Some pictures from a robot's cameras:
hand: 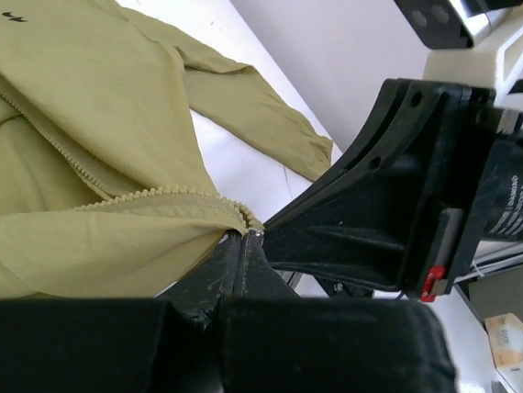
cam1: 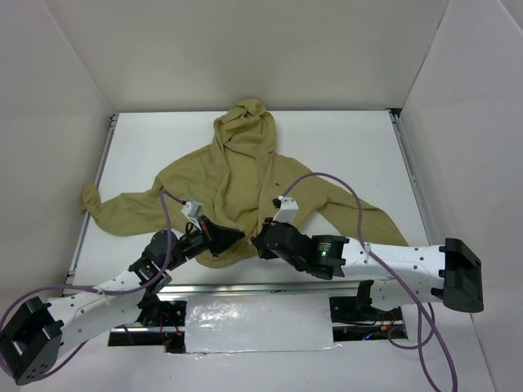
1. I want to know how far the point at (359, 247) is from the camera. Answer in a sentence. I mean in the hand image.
The depth is 18.4 cm.
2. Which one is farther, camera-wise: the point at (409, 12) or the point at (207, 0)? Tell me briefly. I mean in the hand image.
The point at (207, 0), by depth.
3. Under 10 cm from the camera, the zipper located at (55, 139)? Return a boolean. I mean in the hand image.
False
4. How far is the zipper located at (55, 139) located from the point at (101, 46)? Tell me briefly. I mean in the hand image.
Around 13.4 cm, point to point.
